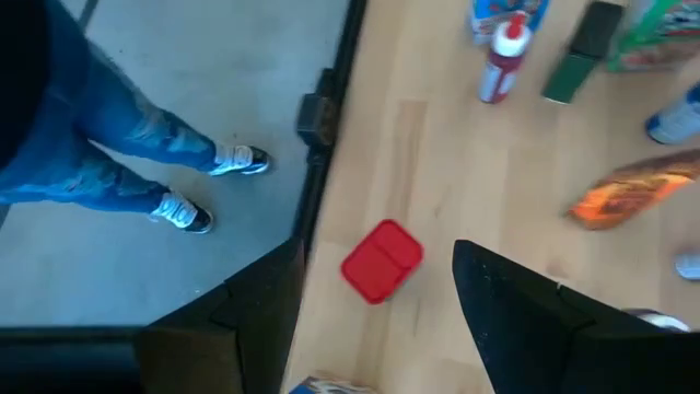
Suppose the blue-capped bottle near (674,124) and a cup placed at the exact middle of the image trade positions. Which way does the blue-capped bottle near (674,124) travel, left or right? left
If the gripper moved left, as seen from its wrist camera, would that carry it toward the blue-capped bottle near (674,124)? no
